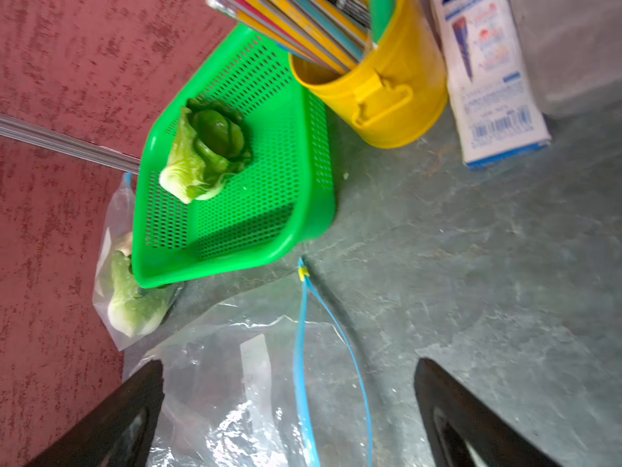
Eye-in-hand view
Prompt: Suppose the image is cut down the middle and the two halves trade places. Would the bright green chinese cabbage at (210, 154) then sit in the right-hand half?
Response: yes

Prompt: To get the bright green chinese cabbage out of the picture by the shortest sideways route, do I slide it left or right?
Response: left

